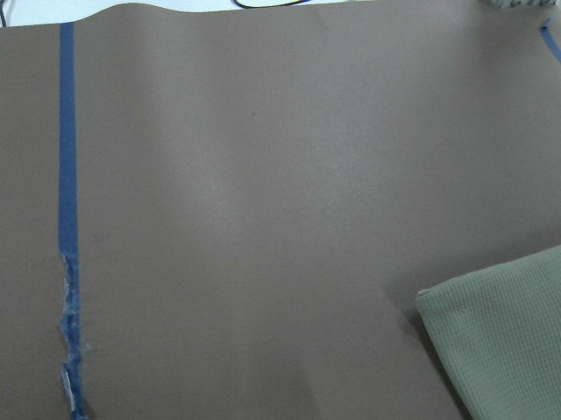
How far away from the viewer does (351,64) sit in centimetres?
32.0

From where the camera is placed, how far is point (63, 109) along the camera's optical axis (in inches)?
10.59

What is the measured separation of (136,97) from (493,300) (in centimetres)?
25.8

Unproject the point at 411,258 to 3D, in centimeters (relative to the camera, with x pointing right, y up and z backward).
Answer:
(7.6, -2.7, -23.8)

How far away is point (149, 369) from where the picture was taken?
19.5cm

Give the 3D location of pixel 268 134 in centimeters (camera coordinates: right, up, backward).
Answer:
(-0.8, 5.3, -27.6)

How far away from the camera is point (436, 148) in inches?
11.17

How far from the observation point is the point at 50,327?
200 millimetres

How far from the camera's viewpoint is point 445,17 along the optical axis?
0.365 meters

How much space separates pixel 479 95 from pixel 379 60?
0.269ft

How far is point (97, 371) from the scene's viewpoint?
19.3 cm

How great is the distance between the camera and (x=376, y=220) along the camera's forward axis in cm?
24.9

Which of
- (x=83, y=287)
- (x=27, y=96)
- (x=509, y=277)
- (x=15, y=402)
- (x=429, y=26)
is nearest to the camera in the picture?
(x=15, y=402)

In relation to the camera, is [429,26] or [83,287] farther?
[429,26]

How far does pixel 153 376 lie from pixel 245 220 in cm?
9.6

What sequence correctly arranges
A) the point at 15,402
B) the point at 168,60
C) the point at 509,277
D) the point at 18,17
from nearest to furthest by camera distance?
the point at 15,402 → the point at 509,277 → the point at 168,60 → the point at 18,17

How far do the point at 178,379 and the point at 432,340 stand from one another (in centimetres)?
13.1

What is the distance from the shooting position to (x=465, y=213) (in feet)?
0.847

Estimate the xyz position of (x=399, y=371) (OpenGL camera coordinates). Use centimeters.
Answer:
(6.0, -8.0, -20.5)

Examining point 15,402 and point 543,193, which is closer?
point 15,402

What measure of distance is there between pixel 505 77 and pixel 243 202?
0.244 m

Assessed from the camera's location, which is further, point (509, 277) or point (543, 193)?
point (543, 193)

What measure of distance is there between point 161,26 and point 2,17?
277 millimetres
